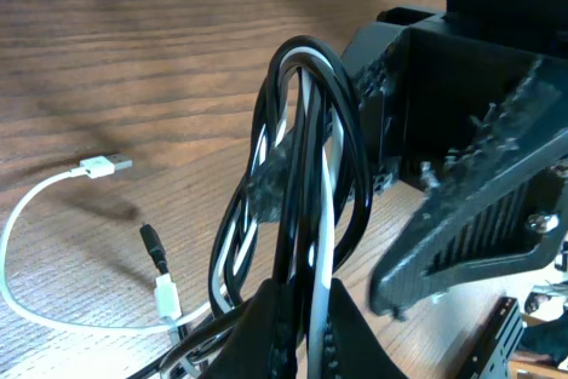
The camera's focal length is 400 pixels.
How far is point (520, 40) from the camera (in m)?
0.119
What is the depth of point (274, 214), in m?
0.124
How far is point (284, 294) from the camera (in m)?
0.084
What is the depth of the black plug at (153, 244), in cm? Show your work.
Real span ≈ 3.3 cm
Opposite edges: (144, 226), (167, 272)
Span in the image = √((167 − 144)² + (272 − 226)²) = 51 px
Distance from the camera = focal length × real span ÷ span in the image = 400 × 3.3 ÷ 51 = 25.9 cm
